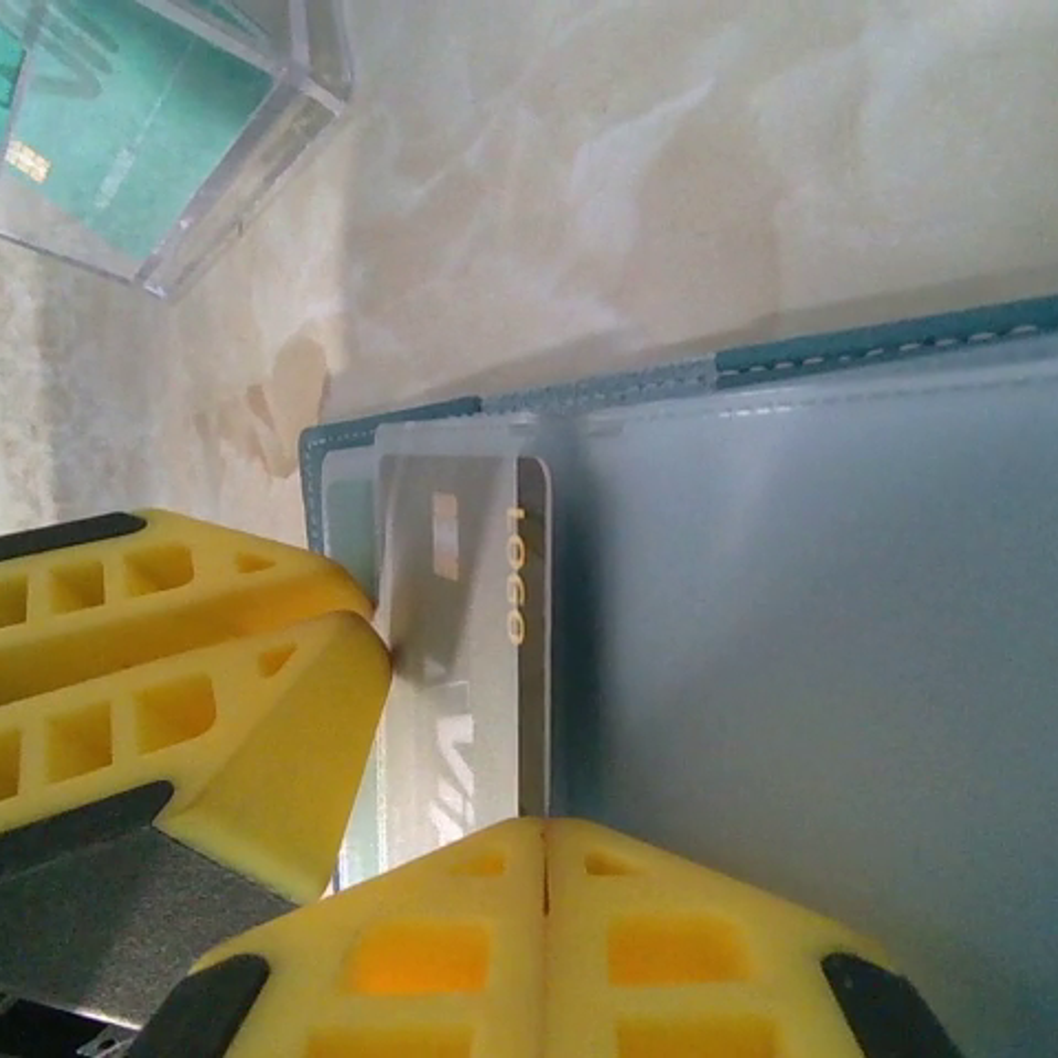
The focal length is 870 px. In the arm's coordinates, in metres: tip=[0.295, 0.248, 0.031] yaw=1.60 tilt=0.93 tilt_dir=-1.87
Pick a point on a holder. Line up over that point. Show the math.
Holder: pixel (891, 662)
Going straight down, the gripper lands at: (635, 825)
Error right in the image: about 0.030 m
Error up in the image: about 0.028 m
Image right, in the arm's axes = (cos(yaw), sin(yaw)) = (cos(1.60), sin(1.60)) = (-0.029, 1.000)
Image up, in the arm's axes = (-sin(yaw), cos(yaw)) = (-1.000, -0.029)
Move = error right * image right + error up * image up = 0.030 * (-0.029, 1.000) + 0.028 * (-1.000, -0.029) = (-0.029, 0.029) m
Goal = tip + move = (0.295, 0.248) + (-0.029, 0.029) = (0.266, 0.277) m
Length of the move = sqrt((-0.029)^2 + 0.029^2) = 0.041 m
Lined up already (within 0.02 m)? 0.041 >= 0.02, so no
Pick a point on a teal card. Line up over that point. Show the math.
Teal card: pixel (120, 111)
Going straight down, the gripper lands at: (635, 825)
Error right in the image: about -0.110 m
Error up in the image: about 0.099 m
Image right, in the arm's axes = (cos(yaw), sin(yaw)) = (cos(1.60), sin(1.60)) = (-0.029, 1.000)
Image up, in the arm's axes = (-sin(yaw), cos(yaw)) = (-1.000, -0.029)
Move = error right * image right + error up * image up = -0.110 * (-0.029, 1.000) + 0.099 * (-1.000, -0.029) = (-0.096, -0.113) m
Goal = tip + move = (0.295, 0.248) + (-0.096, -0.113) = (0.199, 0.135) m
Length of the move = sqrt((-0.096)^2 + (-0.113)^2) = 0.148 m
Lined up already (within 0.02 m)? 0.148 >= 0.02, so no
